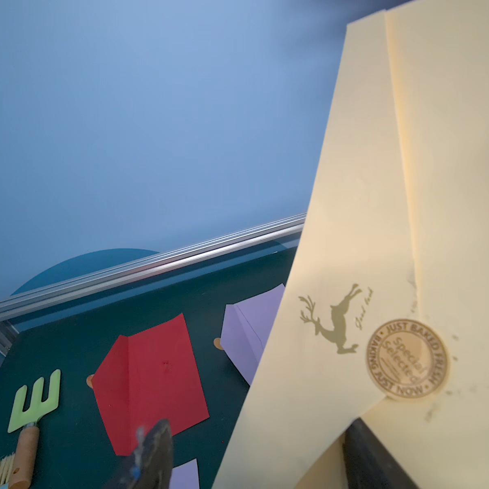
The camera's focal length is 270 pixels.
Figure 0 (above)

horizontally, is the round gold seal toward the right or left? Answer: right
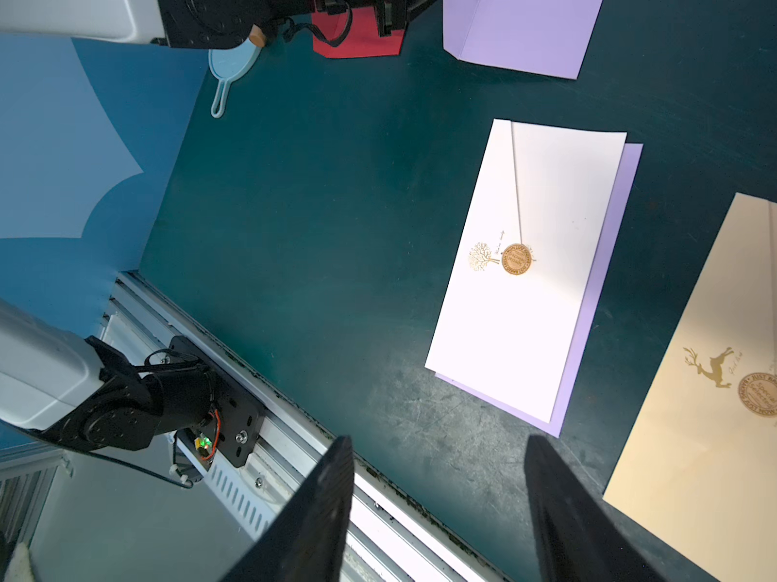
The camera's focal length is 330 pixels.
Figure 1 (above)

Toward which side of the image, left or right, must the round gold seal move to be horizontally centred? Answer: left
